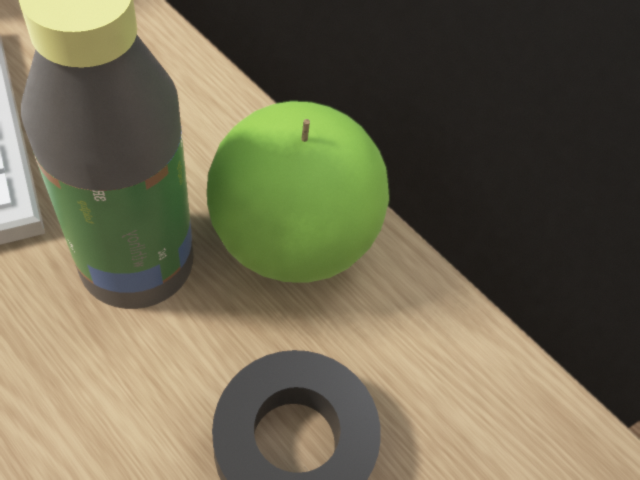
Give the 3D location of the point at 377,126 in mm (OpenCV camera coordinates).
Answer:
(75, -148, 960)

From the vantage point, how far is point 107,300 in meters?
0.308

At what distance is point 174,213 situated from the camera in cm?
27.3

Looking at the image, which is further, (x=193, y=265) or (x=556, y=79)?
(x=556, y=79)

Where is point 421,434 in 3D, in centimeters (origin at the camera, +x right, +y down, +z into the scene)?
(4.1, 7.8, 29.5)

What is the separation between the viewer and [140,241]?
10.61 inches

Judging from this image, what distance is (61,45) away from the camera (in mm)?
199

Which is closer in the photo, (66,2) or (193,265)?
(66,2)

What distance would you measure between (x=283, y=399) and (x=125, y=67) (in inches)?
5.58

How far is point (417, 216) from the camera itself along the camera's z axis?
1.006 m

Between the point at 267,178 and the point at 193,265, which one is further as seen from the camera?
the point at 193,265

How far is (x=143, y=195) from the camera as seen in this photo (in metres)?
0.248

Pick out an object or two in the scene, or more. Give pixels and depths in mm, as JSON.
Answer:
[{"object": "bottle", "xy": [109, 149], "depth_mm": 225}]

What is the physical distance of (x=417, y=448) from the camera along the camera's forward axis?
292 millimetres

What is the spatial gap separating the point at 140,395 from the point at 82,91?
13.1 cm

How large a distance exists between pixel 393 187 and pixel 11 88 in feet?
2.296

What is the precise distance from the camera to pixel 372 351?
31.2cm

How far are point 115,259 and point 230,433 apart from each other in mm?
77
